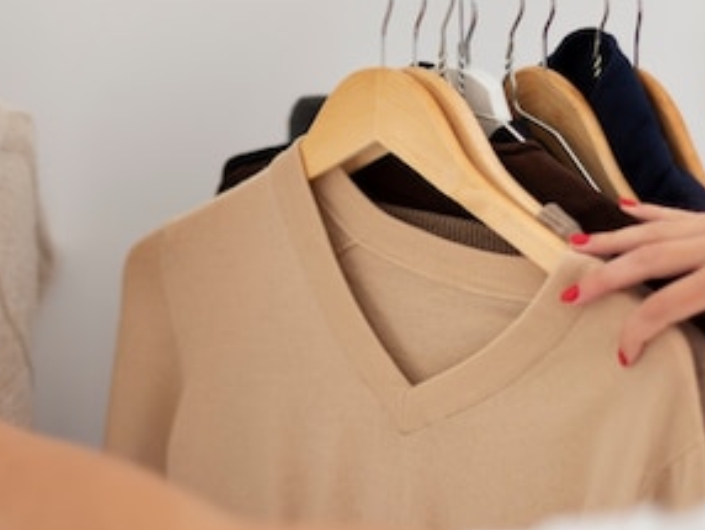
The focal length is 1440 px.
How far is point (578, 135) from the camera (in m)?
0.951
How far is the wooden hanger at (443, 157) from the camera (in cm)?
87.9
